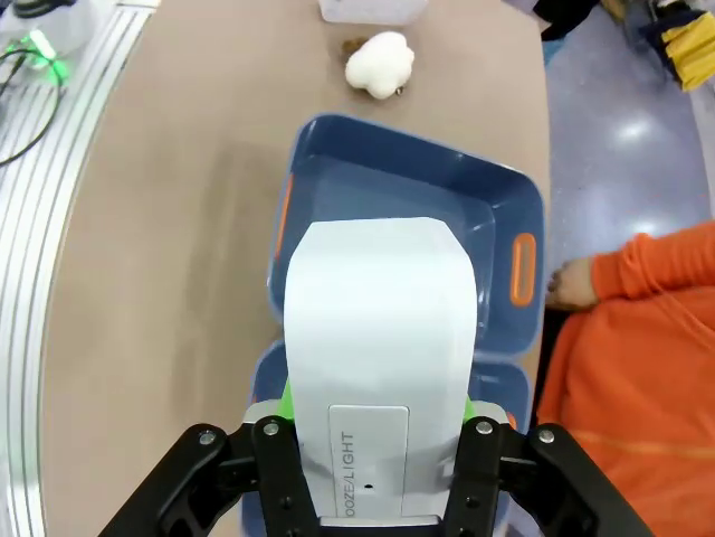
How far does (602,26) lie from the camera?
89.24 inches

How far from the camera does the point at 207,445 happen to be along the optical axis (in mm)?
93

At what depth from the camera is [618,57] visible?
2.230 m

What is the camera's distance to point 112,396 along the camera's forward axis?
349 mm

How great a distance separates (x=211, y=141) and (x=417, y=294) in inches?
15.89

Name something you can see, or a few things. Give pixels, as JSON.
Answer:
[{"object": "empty basket", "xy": [307, 141]}]

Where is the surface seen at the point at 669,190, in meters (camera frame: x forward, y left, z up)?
(2.091, -2.068, 0.563)

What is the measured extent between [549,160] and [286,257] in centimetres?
42.0

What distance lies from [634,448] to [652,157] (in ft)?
8.243

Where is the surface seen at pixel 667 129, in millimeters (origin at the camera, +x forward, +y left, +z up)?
(2237, -2286, 1082)

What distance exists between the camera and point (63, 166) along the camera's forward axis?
485 mm

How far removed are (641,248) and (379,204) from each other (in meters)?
0.400

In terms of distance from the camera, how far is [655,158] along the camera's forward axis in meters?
2.095

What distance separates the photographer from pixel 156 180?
39.2cm

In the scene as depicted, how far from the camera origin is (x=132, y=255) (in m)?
0.375

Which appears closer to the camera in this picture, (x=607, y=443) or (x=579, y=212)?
(x=607, y=443)

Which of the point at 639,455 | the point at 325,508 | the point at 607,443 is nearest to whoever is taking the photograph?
the point at 325,508

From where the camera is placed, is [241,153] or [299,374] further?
[241,153]
